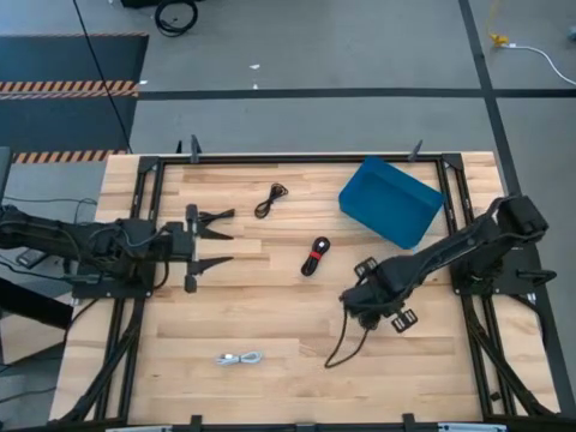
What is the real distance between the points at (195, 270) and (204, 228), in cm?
8.7
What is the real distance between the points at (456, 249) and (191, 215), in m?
0.512
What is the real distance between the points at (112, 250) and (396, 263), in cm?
54.2
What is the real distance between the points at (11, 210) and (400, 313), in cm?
83.2
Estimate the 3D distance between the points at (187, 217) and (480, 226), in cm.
55.3
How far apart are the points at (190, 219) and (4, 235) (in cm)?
36.4
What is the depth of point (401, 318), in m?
0.859
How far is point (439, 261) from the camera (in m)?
0.684
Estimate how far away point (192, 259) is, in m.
0.789
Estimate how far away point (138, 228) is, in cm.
69.3
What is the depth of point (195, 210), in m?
0.785
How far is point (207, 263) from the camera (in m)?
0.781
